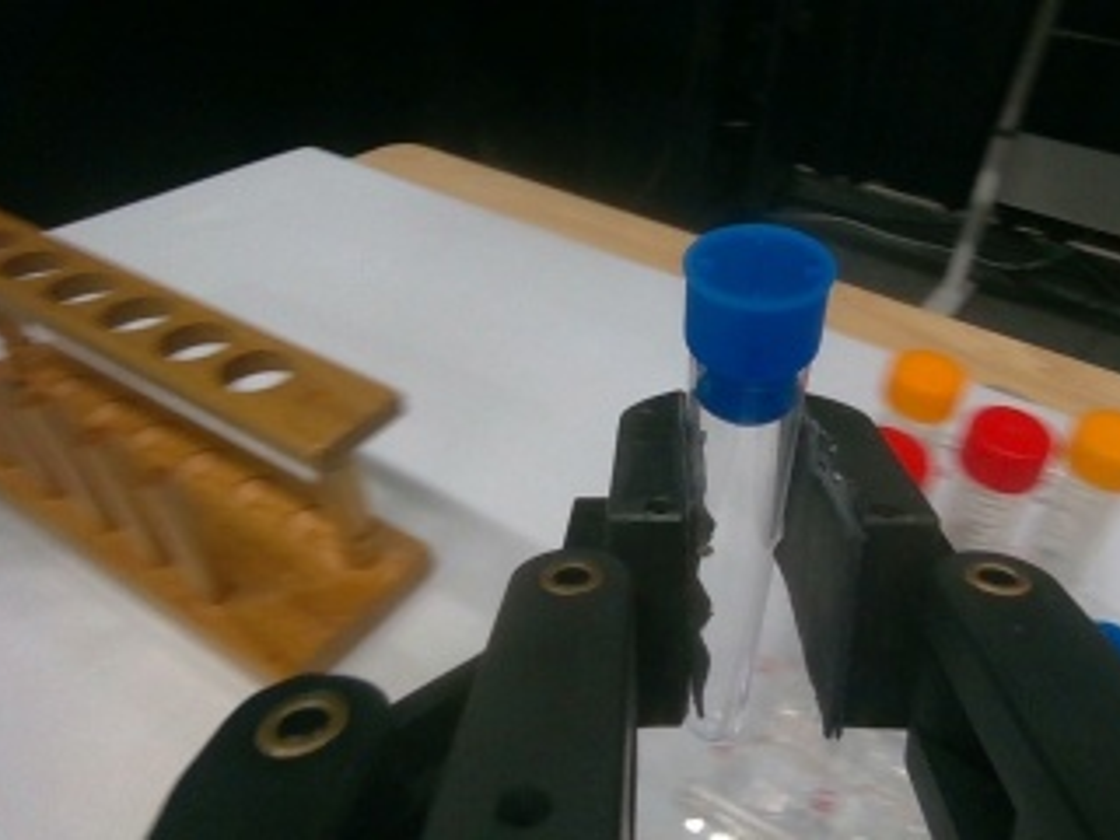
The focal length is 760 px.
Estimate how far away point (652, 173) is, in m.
1.57
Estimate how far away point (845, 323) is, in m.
0.49
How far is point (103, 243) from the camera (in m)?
0.47
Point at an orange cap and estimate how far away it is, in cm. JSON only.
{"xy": [1114, 442], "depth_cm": 18.3}
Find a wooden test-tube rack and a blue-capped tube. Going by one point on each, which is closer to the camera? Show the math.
Wooden test-tube rack: at (155, 428), depth ≈ 32.0 cm
Blue-capped tube: at (761, 271), depth ≈ 6.8 cm
Compare the depths: 6.8 < 32.0
Closer to the camera: blue-capped tube
